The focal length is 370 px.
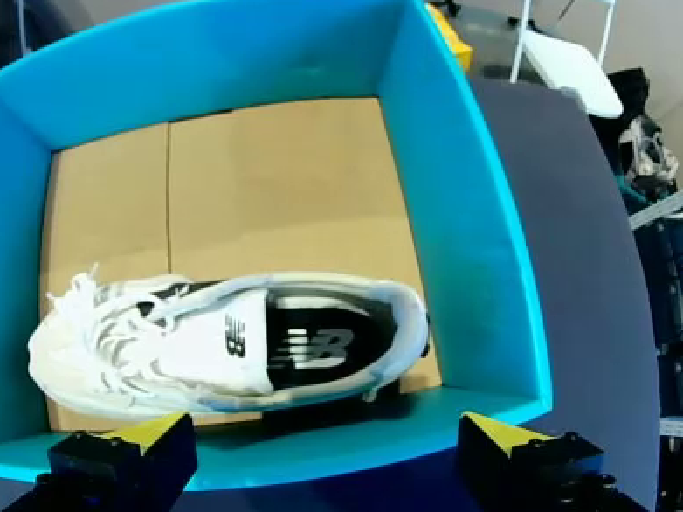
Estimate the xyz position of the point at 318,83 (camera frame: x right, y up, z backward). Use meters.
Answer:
(-0.020, 0.164, -0.321)

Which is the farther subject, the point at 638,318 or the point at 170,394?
the point at 638,318

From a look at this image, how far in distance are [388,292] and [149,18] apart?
25.2cm

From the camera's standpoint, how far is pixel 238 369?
6.70 inches

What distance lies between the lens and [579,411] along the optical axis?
294 millimetres

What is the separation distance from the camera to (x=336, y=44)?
0.902 feet

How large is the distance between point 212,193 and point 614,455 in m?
0.50

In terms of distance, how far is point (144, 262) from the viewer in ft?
0.93

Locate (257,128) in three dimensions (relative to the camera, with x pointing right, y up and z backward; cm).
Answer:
(-7.8, 12.2, -32.8)

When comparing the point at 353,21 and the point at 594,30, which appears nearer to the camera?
the point at 353,21

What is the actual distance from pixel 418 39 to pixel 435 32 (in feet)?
0.07

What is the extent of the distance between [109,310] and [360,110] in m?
0.28

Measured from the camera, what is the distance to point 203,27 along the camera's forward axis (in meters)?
0.23

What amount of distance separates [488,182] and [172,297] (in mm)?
187

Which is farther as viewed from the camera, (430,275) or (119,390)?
(430,275)

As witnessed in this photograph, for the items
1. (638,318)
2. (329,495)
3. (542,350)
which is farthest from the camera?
(638,318)

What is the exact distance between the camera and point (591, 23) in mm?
1357

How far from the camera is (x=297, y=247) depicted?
30.2cm

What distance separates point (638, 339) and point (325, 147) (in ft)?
1.37

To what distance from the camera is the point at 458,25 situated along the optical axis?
1.58m

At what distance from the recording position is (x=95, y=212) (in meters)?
0.29

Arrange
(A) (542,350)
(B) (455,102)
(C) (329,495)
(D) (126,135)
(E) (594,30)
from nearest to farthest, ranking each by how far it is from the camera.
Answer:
(A) (542,350), (B) (455,102), (C) (329,495), (D) (126,135), (E) (594,30)

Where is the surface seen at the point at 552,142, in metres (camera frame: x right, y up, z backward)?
(0.259, 0.144, -0.385)
